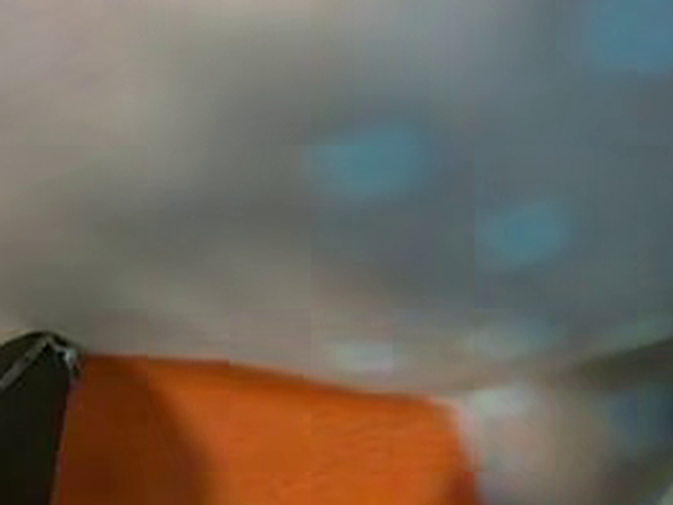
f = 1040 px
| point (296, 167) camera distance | 9cm. |
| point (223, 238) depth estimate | 9cm. |
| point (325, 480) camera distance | 12cm. |
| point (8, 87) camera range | 8cm. |
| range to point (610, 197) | 10cm. |
